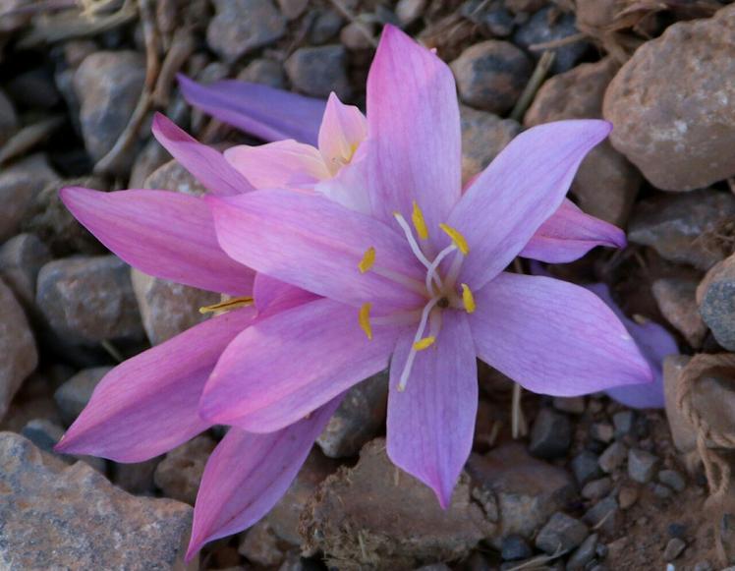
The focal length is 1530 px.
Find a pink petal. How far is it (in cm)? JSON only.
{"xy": [413, 130], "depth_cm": 19.2}
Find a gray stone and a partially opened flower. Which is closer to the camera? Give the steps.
Gray stone: at (491, 75), depth ≈ 25.4 cm
Partially opened flower: at (417, 278), depth ≈ 19.5 cm
Comparison: 19.5 < 25.4
Closer: partially opened flower
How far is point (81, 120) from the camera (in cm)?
28.0
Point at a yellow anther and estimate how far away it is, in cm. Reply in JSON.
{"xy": [228, 305], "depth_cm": 19.9}
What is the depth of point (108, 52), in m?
0.283
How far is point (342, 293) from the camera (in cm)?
18.7
